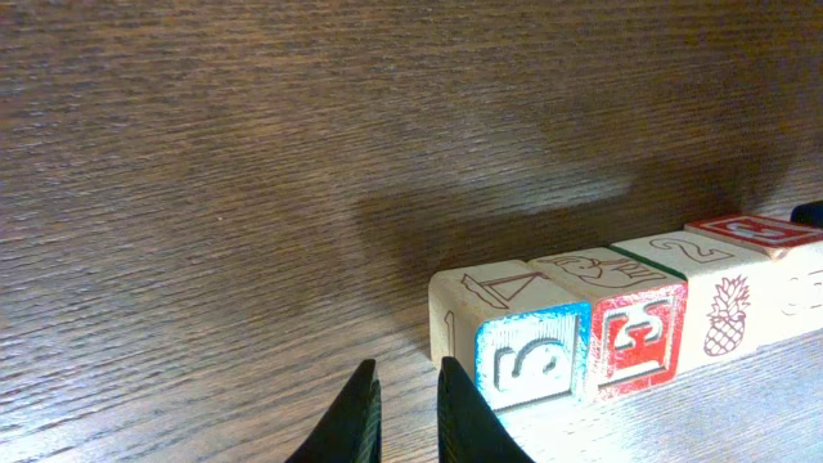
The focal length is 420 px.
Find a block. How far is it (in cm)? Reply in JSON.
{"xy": [509, 322], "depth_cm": 9.4}
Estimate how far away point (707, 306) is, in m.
0.111
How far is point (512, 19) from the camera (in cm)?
10.7
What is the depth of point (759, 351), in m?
0.175
